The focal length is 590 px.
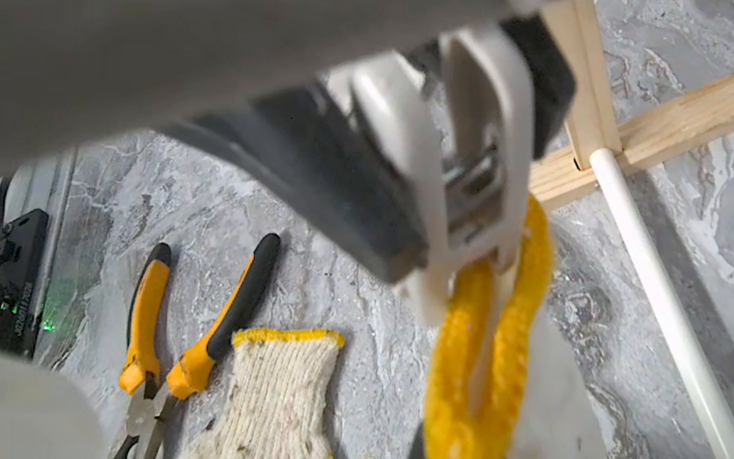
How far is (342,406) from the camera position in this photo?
1.195ft

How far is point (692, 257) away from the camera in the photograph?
30.0cm

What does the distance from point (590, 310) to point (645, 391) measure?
4.7 centimetres

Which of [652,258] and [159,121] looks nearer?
[159,121]

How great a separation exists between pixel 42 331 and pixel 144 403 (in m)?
0.158

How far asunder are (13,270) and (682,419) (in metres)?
0.528

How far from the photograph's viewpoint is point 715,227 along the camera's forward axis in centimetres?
30.0

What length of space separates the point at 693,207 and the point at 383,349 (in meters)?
0.196

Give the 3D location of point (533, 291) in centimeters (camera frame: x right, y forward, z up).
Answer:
(2.5, 8.7, -0.8)

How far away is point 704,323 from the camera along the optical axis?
0.284m

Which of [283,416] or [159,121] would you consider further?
[283,416]

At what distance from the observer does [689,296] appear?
0.293 m

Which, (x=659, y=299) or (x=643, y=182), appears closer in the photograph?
(x=659, y=299)

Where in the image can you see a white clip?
(488, 114)

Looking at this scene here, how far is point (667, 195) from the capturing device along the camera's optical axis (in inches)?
12.65

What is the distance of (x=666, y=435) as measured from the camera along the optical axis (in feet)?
0.896

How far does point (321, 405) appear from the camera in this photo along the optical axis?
36.2cm

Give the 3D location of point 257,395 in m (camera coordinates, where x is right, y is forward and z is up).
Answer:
(-0.059, 0.382, -0.086)
